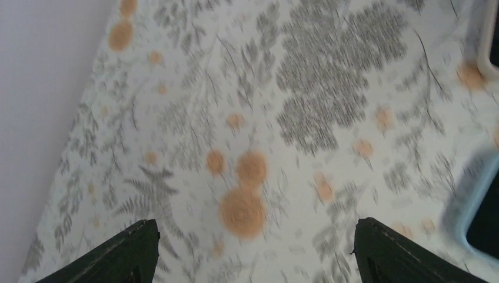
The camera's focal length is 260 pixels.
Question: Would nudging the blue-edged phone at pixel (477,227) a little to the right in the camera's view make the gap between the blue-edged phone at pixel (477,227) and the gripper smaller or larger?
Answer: larger

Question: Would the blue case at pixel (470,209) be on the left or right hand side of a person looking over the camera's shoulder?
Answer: right

